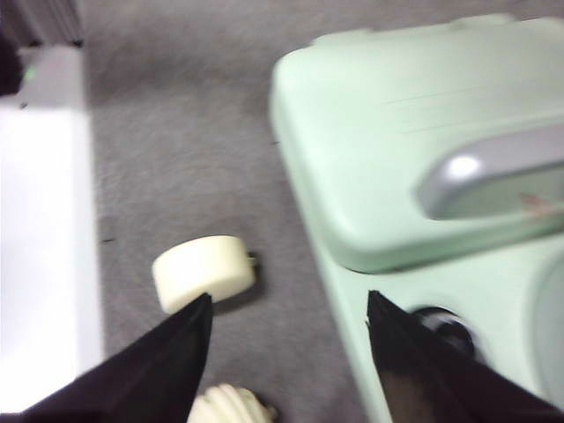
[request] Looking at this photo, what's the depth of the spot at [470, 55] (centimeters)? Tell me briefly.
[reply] The spot at [470, 55] is at a depth of 29 cm.
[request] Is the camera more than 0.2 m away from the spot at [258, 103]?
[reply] yes
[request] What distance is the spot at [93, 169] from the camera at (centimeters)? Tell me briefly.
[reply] In this image, the depth of the spot at [93, 169] is roughly 33 cm.
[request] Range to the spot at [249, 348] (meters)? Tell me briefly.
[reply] Along the camera's viewing axis, the spot at [249, 348] is 0.27 m out.
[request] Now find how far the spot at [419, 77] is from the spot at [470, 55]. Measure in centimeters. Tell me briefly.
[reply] Going straight from the spot at [470, 55] to the spot at [419, 77] covers 5 cm.
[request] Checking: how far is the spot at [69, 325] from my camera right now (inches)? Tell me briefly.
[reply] Relative to the camera, the spot at [69, 325] sits at a depth of 10 in.
